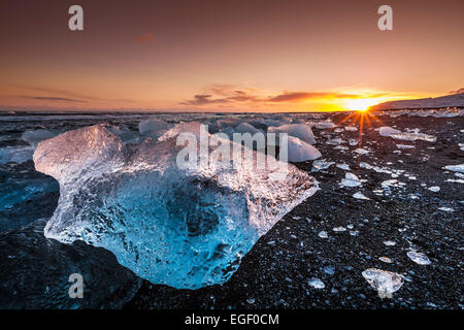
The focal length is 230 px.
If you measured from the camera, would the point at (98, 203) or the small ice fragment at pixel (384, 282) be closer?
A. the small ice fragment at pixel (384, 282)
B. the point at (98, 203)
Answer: A
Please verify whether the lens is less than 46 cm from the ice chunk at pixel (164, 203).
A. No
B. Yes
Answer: A
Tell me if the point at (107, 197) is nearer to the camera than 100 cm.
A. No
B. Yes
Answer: B
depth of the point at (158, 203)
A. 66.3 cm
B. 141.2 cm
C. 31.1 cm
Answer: A
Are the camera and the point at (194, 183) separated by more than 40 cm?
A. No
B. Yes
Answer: B
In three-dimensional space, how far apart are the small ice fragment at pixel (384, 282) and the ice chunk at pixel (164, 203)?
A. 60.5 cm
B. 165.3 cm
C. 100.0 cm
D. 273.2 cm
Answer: A
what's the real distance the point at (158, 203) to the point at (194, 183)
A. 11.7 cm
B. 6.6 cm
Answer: A
